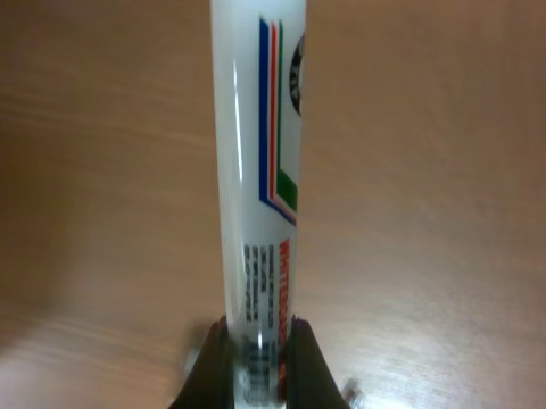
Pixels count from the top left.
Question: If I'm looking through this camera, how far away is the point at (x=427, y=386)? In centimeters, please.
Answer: Approximately 27.1 centimeters.

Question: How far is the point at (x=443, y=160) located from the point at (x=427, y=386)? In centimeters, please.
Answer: Approximately 16.4 centimeters.

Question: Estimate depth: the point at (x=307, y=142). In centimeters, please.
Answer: Approximately 25.0 centimeters.

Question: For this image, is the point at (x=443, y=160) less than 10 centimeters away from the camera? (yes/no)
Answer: No.

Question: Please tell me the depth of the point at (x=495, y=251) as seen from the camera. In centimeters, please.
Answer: Approximately 25.4 centimeters.

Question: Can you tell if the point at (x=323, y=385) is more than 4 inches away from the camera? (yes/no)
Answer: No.

